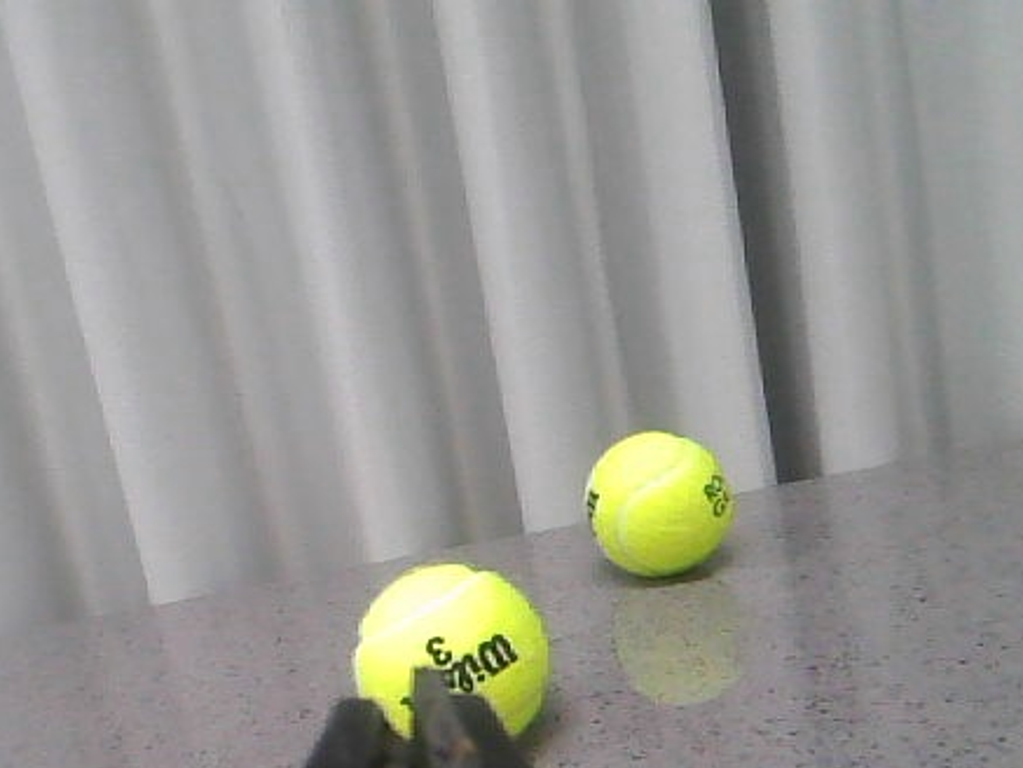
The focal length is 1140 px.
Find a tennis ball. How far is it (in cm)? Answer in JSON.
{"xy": [452, 619], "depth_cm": 38.0}
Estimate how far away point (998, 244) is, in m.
0.65
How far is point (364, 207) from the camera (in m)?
0.64
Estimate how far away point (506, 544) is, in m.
0.67
